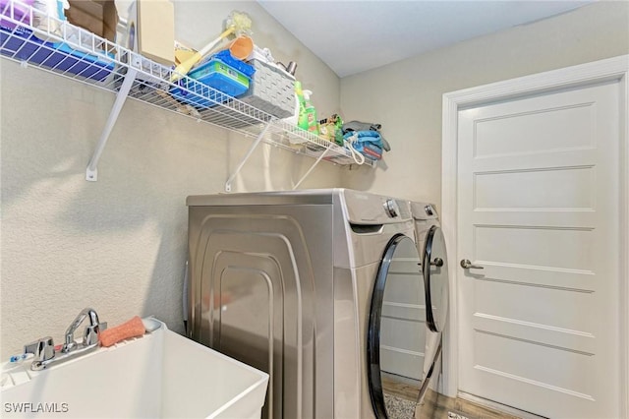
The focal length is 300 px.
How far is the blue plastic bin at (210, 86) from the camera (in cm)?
109.1
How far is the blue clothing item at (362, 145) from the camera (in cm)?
231.4
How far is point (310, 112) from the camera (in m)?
1.783
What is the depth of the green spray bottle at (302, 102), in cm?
172.6
